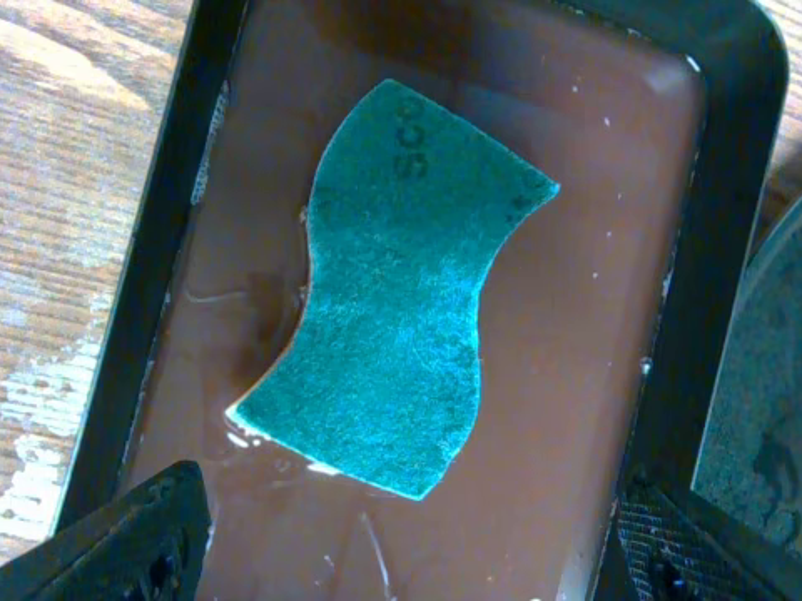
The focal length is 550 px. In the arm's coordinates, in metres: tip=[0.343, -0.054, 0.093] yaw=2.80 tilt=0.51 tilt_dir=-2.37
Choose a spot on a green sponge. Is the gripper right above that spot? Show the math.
Green sponge: pixel (428, 192)
Where the gripper would land: (355, 411)
Gap right in the picture ≈ 0.022 m
Gap up in the picture ≈ 0.066 m
Picture right, in the arm's axes = (cos(yaw), sin(yaw)) = (cos(2.80), sin(2.80)) = (-0.942, 0.335)
Picture up, in the arm's axes = (-sin(yaw), cos(yaw)) = (-0.335, -0.942)
Move = gap right * picture right + gap up * picture up = 0.022 * (-0.942, 0.335) + 0.066 * (-0.335, -0.942) = (-0.043, -0.055) m
Goal = tip + move = (0.343, -0.054) + (-0.043, -0.055) = (0.300, -0.109) m
Length of the move = sqrt((-0.043)^2 + (-0.055)^2) = 0.070 m
Lined up (within 0.02 m)? 0.070 >= 0.02, so no
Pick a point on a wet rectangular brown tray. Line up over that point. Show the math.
Wet rectangular brown tray: pixel (654, 156)
Where the gripper would land: (355, 411)
Gap right in the picture ≈ 0.118 m
Gap up in the picture ≈ 0.090 m
Picture right, in the arm's axes = (cos(yaw), sin(yaw)) = (cos(2.80), sin(2.80)) = (-0.942, 0.335)
Picture up, in the arm's axes = (-sin(yaw), cos(yaw)) = (-0.335, -0.942)
Move = gap right * picture right + gap up * picture up = 0.118 * (-0.942, 0.335) + 0.090 * (-0.335, -0.942) = (-0.141, -0.045) m
Goal = tip + move = (0.343, -0.054) + (-0.141, -0.045) = (0.202, -0.099) m
Length of the move = sqrt((-0.141)^2 + (-0.045)^2) = 0.148 m
Lined up to begin with (within 0.02 m)? 0.148 >= 0.02, so no
